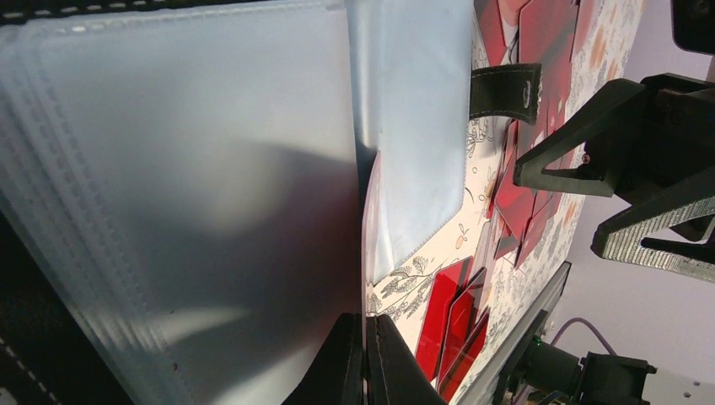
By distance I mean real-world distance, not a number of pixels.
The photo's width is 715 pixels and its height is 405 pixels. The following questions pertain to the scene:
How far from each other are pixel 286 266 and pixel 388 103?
55mm

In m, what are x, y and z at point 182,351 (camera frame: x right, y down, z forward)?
(-0.035, 0.029, 0.071)

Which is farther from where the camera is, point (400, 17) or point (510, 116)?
point (510, 116)

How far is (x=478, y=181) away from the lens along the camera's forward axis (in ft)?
0.67

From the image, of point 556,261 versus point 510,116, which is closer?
point 510,116

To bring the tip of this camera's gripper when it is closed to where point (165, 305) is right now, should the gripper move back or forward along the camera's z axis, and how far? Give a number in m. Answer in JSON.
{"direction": "back", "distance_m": 0.030}

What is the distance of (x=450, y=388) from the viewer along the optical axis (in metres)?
0.28

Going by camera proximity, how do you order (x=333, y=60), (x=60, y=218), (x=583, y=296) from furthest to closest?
(x=583, y=296)
(x=333, y=60)
(x=60, y=218)

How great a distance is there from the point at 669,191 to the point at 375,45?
5.04 inches

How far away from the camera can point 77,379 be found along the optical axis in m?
0.06

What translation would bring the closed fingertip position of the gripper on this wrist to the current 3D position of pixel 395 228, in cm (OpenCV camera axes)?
(1.1, -2.5, 3.7)

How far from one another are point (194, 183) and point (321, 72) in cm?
3.4

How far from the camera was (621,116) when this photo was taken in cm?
18.9

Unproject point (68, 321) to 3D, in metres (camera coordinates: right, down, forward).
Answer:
(-0.047, 0.019, 0.058)

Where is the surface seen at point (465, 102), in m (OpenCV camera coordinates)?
(0.042, -0.039, 0.143)

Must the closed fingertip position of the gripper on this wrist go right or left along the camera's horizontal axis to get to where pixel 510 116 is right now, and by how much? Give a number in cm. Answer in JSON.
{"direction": "right", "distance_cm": 6.0}

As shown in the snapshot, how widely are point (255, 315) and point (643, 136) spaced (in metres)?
0.22

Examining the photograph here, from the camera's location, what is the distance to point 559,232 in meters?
0.50

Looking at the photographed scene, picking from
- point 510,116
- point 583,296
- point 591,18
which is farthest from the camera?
point 583,296

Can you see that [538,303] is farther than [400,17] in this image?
Yes

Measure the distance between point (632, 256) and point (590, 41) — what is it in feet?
0.86

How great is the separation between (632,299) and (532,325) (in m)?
0.32

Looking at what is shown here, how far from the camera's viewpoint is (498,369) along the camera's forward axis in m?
0.41

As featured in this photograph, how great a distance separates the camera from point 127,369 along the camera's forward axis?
0.07 meters

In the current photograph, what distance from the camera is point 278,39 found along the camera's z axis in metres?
0.07

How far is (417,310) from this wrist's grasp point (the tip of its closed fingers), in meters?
0.10

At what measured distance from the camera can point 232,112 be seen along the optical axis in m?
0.06
